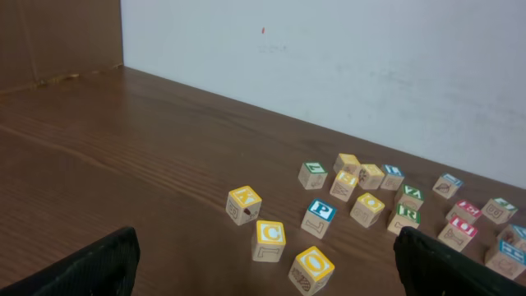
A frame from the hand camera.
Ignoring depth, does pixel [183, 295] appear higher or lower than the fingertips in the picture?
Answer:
lower
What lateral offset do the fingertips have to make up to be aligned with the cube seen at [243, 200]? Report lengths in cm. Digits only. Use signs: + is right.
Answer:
-2.4
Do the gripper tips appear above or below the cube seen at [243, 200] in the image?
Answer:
below
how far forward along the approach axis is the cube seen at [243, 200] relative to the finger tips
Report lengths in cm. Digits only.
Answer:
18.3
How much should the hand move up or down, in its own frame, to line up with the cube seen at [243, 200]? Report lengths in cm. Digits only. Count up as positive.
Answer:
-12.0
